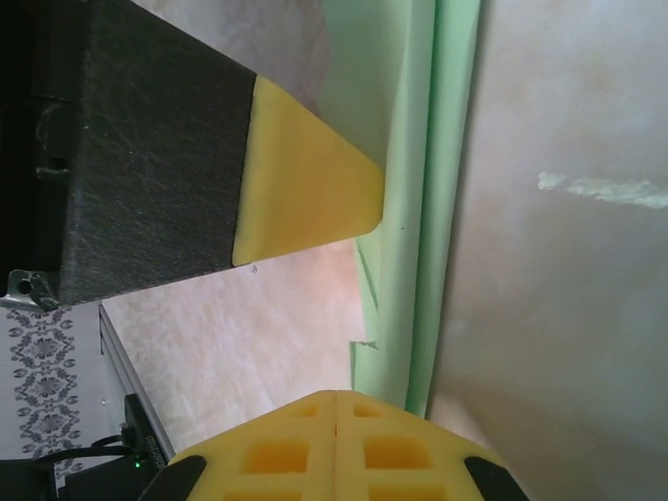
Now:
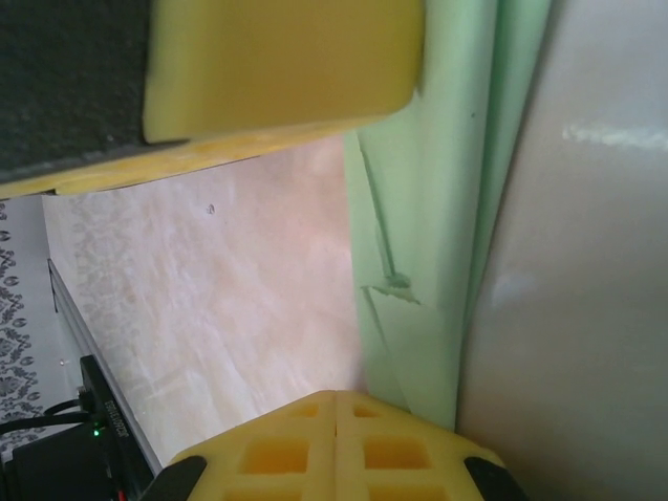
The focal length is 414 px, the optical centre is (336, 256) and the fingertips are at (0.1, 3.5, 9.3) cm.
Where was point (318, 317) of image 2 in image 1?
[332, 352]
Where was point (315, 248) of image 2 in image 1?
[331, 300]
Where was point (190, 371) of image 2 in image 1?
[229, 402]
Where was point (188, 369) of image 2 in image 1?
[227, 401]
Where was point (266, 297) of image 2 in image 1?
[294, 337]
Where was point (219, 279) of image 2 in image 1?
[258, 323]
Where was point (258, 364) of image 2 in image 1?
[286, 392]
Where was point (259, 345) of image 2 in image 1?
[288, 376]
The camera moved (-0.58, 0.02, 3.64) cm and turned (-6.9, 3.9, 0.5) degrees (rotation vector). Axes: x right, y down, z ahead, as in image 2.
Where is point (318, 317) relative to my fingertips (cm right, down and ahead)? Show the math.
Same point in image 1: (332, 352)
Lens distortion: small
Without the rotation = (332, 352) rotated by (6.9, -3.9, -0.5) degrees = (305, 301)
Parallax in y = 301 - 317 = -16 px
Pixels from centre = 301 - 256 = 45 px
Depth = (focal length * move down - pixels from centre * move ahead) / parallax = (414 * 0.02 - 45 * 3.64) / (-16) = (8.28 - 163.8) / (-16) = -155.52 / (-16) = 9.7 cm
Right of the camera = (x - centre x) * depth / focal length = (318 - 336) * 9.7 / 414 = -0.4 cm
Down from the camera = (y - centre y) * depth / focal length = (317 - 256) * 9.7 / 414 = 1.4 cm
Offset = (right, down, depth) - fingertips = (-0.4, 1.4, 9.7) - (0.1, 3.5, 9.3) = (-0.5, -2.1, 0.4) cm
Between the fingers? maybe
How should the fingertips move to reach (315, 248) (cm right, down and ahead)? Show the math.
Same point in image 1: (331, 300)
Lens distortion: small
Without the rotation = (331, 300) rotated by (6.9, -3.9, -0.5) degrees = (303, 250)
Parallax in x = 303 - 315 = -12 px
Pixels from centre = 303 - 336 = -33 px
Depth = (focal length * move right - pixels from centre * move ahead) / parallax = (414 * (-0.58) - (-33) * 3.64) / (-12) = (-240.12 - (-120.12)) / (-12) = -120 / (-12) = 10.0 cm
Right of the camera = (x - centre x) * depth / focal length = (315 - 336) * 10.0 / 414 = -0.5 cm
Down from the camera = (y - centre y) * depth / focal length = (248 - 256) * 10.0 / 414 = -0.2 cm
Offset = (right, down, depth) - fingertips = (-0.5, -0.2, 10.0) - (0.1, 3.5, 9.3) = (-0.6, -3.7, 0.7) cm
Between the fingers? no
